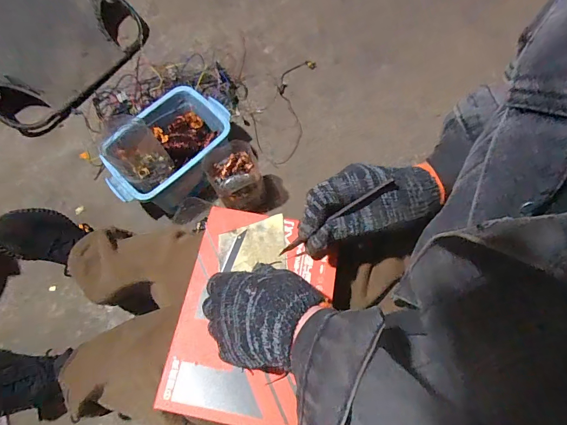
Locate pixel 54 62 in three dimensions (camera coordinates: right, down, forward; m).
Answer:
(-0.618, -0.406, 0.954)

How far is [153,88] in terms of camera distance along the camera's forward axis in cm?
89.4

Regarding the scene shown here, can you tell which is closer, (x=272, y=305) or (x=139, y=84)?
(x=272, y=305)

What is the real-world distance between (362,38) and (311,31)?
15.4 centimetres

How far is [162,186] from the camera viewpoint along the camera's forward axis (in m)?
0.729

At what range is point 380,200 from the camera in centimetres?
33.8

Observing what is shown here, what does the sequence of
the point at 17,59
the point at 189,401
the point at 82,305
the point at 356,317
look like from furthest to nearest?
1. the point at 17,59
2. the point at 82,305
3. the point at 189,401
4. the point at 356,317

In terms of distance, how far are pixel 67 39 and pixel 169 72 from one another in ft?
1.016

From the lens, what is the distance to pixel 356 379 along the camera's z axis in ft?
0.734

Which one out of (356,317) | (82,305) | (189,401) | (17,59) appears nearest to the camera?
(356,317)

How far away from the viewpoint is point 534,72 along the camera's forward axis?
177mm

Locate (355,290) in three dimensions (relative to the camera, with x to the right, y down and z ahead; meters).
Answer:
(0.088, 0.095, 0.431)

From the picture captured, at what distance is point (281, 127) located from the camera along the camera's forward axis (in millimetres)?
951

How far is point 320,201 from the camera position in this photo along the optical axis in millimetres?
334

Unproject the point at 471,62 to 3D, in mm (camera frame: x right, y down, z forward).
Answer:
(504, -402, 946)

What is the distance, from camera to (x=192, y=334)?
1.158 feet

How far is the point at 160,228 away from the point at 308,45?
0.671m

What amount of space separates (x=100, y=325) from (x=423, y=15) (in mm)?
1262

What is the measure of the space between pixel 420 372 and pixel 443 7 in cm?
120.5

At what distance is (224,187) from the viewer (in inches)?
29.83

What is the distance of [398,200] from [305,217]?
89 millimetres

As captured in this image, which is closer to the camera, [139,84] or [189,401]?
[189,401]

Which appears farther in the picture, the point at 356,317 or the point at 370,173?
the point at 370,173
